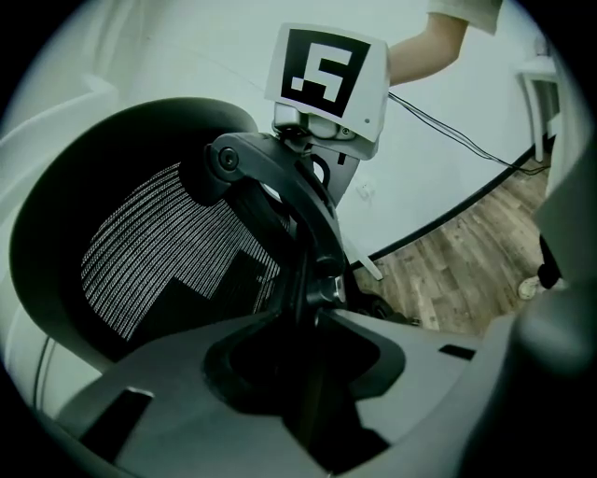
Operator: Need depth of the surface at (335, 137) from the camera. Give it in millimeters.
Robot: About 105 millimeters.
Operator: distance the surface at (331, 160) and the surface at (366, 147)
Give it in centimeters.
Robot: About 3.6 centimeters.
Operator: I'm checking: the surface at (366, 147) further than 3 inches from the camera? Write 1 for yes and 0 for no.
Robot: 1
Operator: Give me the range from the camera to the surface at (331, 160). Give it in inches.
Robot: About 5.1 inches.
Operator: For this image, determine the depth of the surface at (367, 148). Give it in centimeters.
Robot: About 10.6 centimeters.
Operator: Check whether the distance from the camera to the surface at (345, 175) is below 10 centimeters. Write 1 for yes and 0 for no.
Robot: 0
